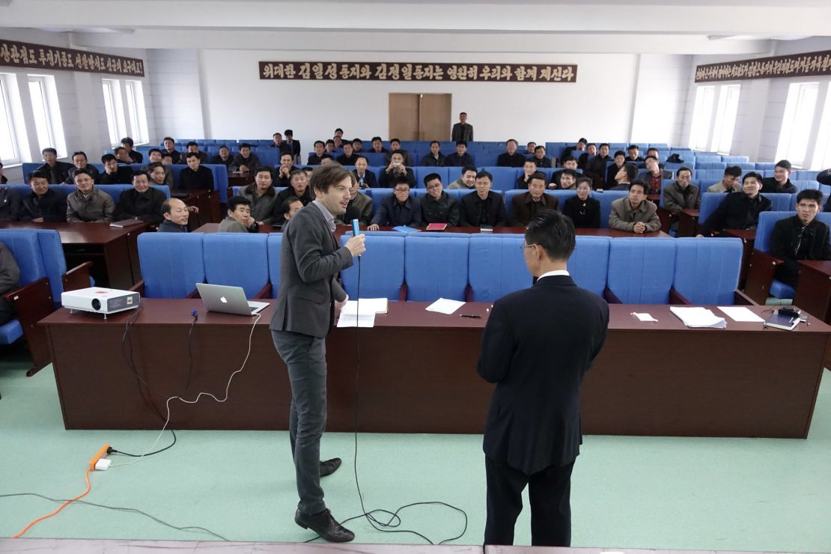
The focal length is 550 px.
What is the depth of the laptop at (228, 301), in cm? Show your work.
Edges: (200, 296), (269, 304)
True size: about 36.6 cm
Size in the image = sqrt((269 - 200)^2 + (304 - 296)^2) = 69 px
Depth = focal length * true size / size in the image = 550 * 36.6 / 69 = 291.7 cm
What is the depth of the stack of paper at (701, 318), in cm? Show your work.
Edges: (670, 306), (725, 326)
True size: about 31.3 cm
Size in the image = sqrt((725 - 670)^2 + (326 - 306)^2) = 59 px
Depth = focal length * true size / size in the image = 550 * 31.3 / 59 = 291.8 cm
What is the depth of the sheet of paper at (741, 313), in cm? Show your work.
Edges: (717, 308), (764, 321)
True size: about 26.5 cm
Size in the image = sqrt((764 - 717)^2 + (321 - 308)^2) = 49 px
Depth = focal length * true size / size in the image = 550 * 26.5 / 49 = 297.4 cm
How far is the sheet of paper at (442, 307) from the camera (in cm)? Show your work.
Edges: (425, 308), (464, 302)
True size: about 22.0 cm
Size in the image = sqrt((464 - 425)^2 + (308 - 302)^2) = 39 px
Depth = focal length * true size / size in the image = 550 * 22.0 / 39 = 310.3 cm
